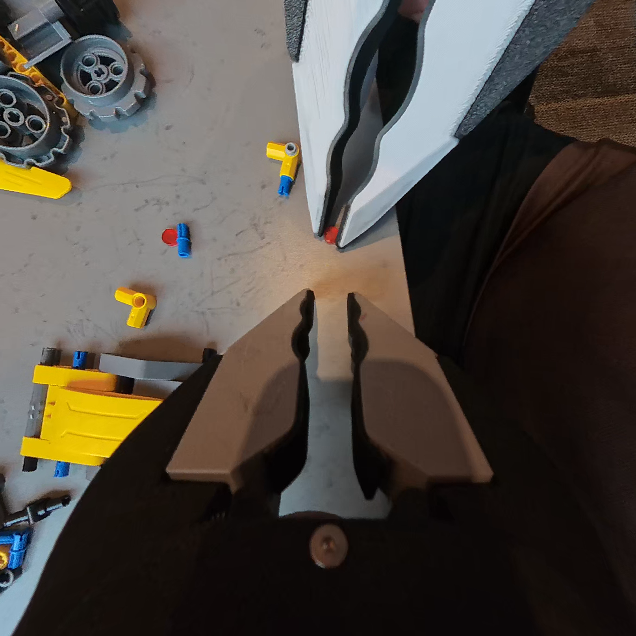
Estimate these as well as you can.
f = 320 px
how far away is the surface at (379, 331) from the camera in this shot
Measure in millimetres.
104 millimetres

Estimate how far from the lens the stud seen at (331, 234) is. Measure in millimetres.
156 millimetres

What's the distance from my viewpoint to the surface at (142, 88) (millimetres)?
157 millimetres

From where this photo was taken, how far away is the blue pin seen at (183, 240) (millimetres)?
155 millimetres

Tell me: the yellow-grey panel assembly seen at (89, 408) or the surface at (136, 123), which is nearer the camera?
the yellow-grey panel assembly seen at (89, 408)

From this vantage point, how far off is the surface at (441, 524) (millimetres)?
51 millimetres

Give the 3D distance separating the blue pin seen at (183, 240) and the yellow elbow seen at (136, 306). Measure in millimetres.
37 millimetres

